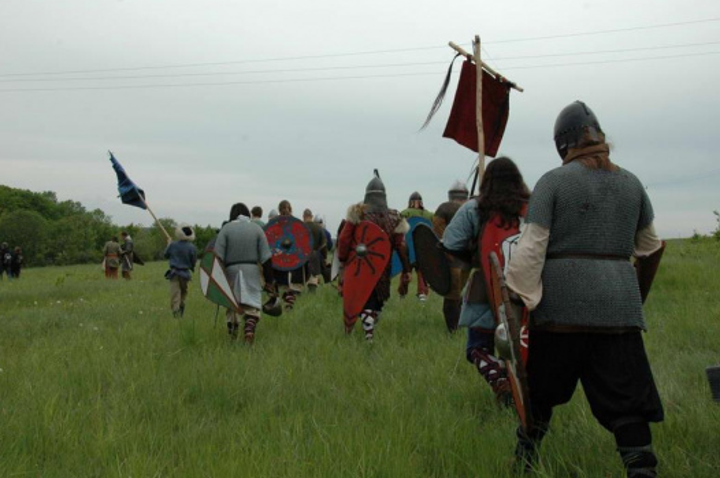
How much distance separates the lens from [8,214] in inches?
2538

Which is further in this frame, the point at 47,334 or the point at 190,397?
the point at 47,334

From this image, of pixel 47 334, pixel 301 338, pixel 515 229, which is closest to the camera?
pixel 515 229

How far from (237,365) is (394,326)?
8.45ft

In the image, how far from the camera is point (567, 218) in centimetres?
255

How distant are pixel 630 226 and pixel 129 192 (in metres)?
8.09

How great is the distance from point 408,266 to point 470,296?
9.45 feet

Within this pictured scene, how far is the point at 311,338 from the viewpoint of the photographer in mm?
6351

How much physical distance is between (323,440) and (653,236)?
173 cm

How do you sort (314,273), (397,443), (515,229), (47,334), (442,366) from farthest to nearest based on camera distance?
(314,273) > (47,334) > (442,366) > (515,229) > (397,443)

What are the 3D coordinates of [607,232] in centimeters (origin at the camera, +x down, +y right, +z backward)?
(-3, 94, -256)

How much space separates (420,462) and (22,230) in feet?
223

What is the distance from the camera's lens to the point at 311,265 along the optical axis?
11.6 meters

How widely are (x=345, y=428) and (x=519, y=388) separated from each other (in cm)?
122

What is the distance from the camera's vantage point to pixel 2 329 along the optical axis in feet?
26.4

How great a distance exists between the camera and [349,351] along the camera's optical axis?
18.7ft

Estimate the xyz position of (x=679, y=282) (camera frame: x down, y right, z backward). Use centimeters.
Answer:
(69, 504, -1060)

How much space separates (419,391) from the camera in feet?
13.8

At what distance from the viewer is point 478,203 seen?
394 cm

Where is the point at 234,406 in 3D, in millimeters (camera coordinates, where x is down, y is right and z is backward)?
(1042, -782, -4101)

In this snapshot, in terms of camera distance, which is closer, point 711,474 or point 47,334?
point 711,474

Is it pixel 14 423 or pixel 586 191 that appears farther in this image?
pixel 14 423

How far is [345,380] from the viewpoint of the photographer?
461 centimetres
